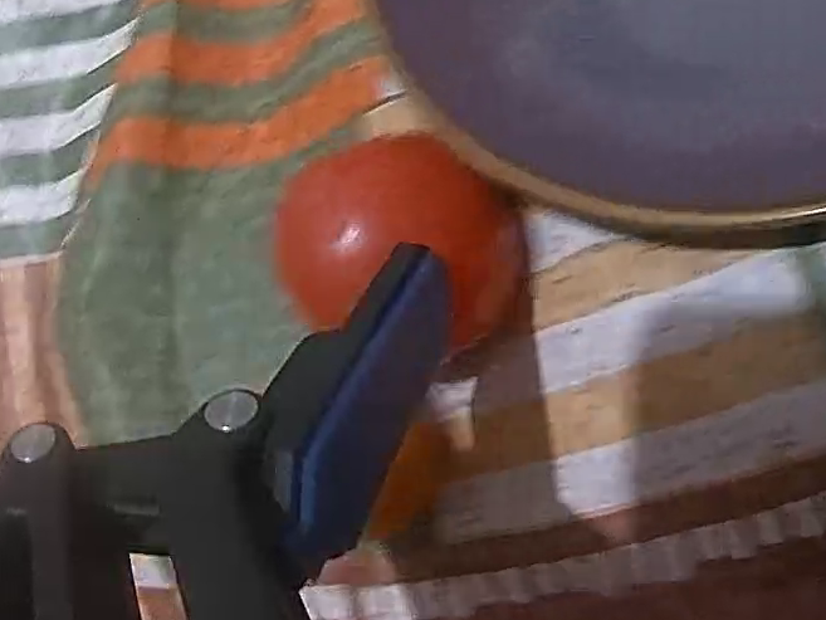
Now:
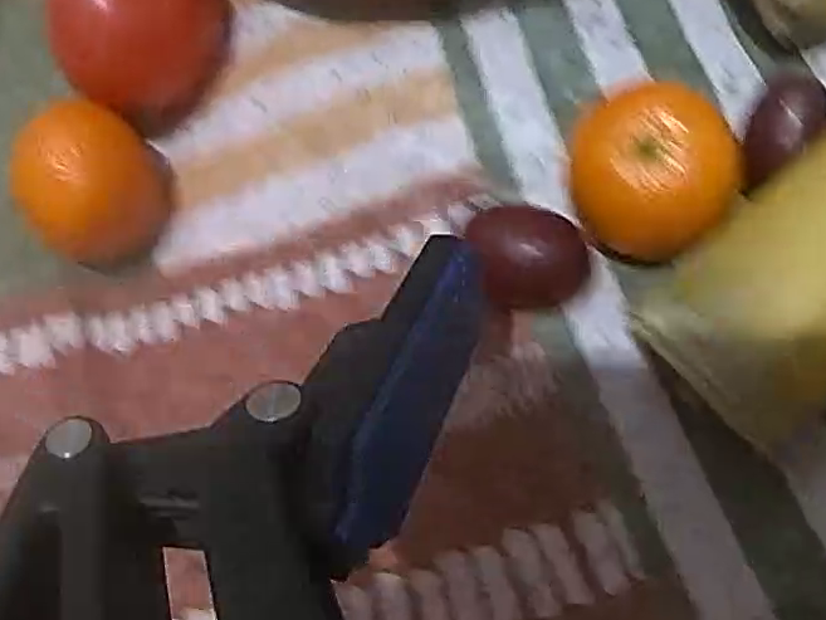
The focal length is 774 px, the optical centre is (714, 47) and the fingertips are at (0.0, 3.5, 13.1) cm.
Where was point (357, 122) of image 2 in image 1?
[695, 383]
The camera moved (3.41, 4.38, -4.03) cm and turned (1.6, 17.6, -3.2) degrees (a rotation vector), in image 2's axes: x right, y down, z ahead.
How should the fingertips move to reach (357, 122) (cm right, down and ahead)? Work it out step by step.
Match in image 1: (695, 383)
Lens distortion: large, but it has little effect on this depth
Without the rotation = (695, 383) rotated by (-1.6, -17.6, 3.2) degrees = (424, 422)
Shift in y = 422 - 122 = 300 px
Pixels from centre = 422 - 47 = 375 px
Depth = (focal length * move down - pixels from centre * move ahead) / shift = (774 * 4.38 - 375 * (-4.03)) / 300 = (3390.12 - (-1511.25)) / 300 = 4901.37 / 300 = 16.3 cm
Right of the camera: about -8.2 cm
Down from the camera: about 1.7 cm
From the fingertips = (right, down, depth) - fingertips = (-8.2, 1.7, 16.3) - (0.0, 3.5, 13.1) = (-8.2, -1.8, 3.2) cm
Between the fingers? no
